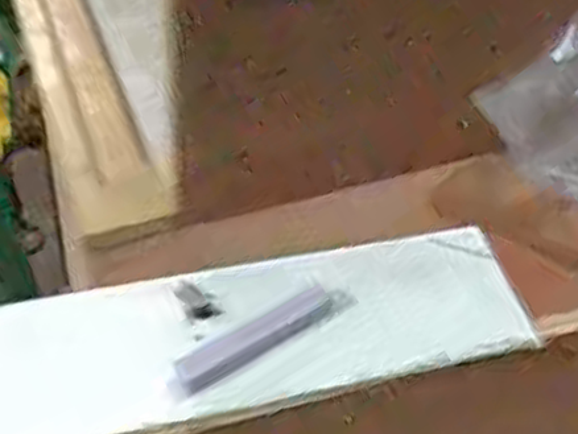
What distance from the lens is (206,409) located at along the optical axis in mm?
630

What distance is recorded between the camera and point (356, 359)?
2.137ft

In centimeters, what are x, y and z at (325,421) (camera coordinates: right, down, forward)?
(2.6, 13.8, 64.0)

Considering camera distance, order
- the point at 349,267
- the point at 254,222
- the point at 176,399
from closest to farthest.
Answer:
1. the point at 176,399
2. the point at 349,267
3. the point at 254,222

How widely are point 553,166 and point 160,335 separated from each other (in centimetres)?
34.3

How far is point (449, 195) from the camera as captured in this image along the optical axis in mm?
774

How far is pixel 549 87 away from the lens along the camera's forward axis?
72.7cm

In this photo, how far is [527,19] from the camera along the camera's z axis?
704 millimetres

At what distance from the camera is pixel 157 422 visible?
62.3 centimetres

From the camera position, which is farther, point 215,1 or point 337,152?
point 337,152

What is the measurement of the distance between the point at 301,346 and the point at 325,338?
0.059 feet

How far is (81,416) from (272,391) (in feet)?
0.411

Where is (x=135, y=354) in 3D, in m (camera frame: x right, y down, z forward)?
(-0.104, 0.093, 0.649)

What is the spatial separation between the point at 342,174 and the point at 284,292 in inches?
5.57

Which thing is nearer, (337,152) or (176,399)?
(176,399)

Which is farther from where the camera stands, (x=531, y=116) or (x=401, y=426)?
(x=531, y=116)

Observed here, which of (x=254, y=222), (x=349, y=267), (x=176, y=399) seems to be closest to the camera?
(x=176, y=399)

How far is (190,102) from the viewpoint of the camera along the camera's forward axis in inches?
28.49

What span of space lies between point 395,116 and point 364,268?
13.5 centimetres

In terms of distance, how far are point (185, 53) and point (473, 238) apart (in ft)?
0.905

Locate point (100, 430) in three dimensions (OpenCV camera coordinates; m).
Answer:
(-0.120, 0.137, 0.619)

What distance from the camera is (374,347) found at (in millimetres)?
656

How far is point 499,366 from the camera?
0.668 metres
